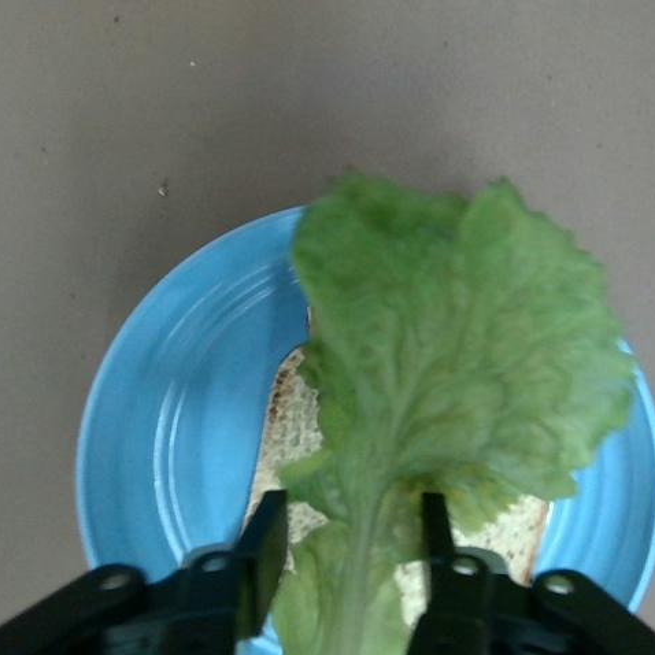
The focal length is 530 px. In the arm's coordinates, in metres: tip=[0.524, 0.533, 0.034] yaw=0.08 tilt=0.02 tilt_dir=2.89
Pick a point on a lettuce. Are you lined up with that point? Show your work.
Lettuce: pixel (465, 363)
Going straight down, the gripper lands at: (356, 524)
Error right in the picture: about 0.031 m
Error up in the picture: about 0.053 m
Picture right, in the arm's axes = (cos(yaw), sin(yaw)) = (cos(0.08), sin(0.08)) = (0.997, 0.080)
Picture up, in the arm's axes = (-sin(yaw), cos(yaw)) = (-0.080, 0.997)
Move = error right * picture right + error up * picture up = 0.031 * (0.997, 0.080) + 0.053 * (-0.080, 0.997) = (0.027, 0.055) m
Goal = tip + move = (0.524, 0.533) + (0.027, 0.055) = (0.551, 0.588) m
Distance to move = sqrt(0.027^2 + 0.055^2) = 0.061 m
Lined up (within 0.02 m)? 0.061 >= 0.02, so no
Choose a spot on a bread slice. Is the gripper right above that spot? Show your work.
Bread slice: pixel (292, 437)
Going straight down, the gripper lands at: (356, 524)
Error right in the picture: about -0.022 m
Error up in the picture: about 0.023 m
Picture right, in the arm's axes = (cos(yaw), sin(yaw)) = (cos(0.08), sin(0.08)) = (0.997, 0.080)
Picture up, in the arm's axes = (-sin(yaw), cos(yaw)) = (-0.080, 0.997)
Move = error right * picture right + error up * picture up = -0.022 * (0.997, 0.080) + 0.023 * (-0.080, 0.997) = (-0.024, 0.021) m
Goal = tip + move = (0.524, 0.533) + (-0.024, 0.021) = (0.500, 0.554) m
Distance to move = sqrt((-0.024)^2 + 0.021^2) = 0.032 m
Lined up (within 0.02 m)? 0.032 >= 0.02, so no
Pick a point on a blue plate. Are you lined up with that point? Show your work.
Blue plate: pixel (178, 396)
Going straight down, the gripper lands at: (356, 524)
Error right in the picture: about -0.064 m
Error up in the picture: about 0.034 m
Picture right, in the arm's axes = (cos(yaw), sin(yaw)) = (cos(0.08), sin(0.08)) = (0.997, 0.080)
Picture up, in the arm's axes = (-sin(yaw), cos(yaw)) = (-0.080, 0.997)
Move = error right * picture right + error up * picture up = -0.064 * (0.997, 0.080) + 0.034 * (-0.080, 0.997) = (-0.067, 0.029) m
Goal = tip + move = (0.524, 0.533) + (-0.067, 0.029) = (0.457, 0.562) m
Distance to move = sqrt((-0.067)^2 + 0.029^2) = 0.073 m
Lined up (within 0.02 m)? 0.073 >= 0.02, so no
